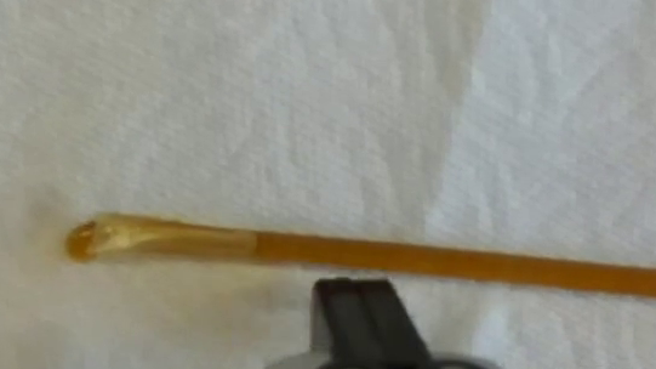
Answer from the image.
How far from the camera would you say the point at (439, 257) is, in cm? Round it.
18 cm
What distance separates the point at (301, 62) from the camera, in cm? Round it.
16 cm
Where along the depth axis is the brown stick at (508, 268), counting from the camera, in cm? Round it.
18 cm
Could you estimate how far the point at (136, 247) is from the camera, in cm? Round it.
17 cm
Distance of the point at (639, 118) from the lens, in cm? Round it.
17 cm
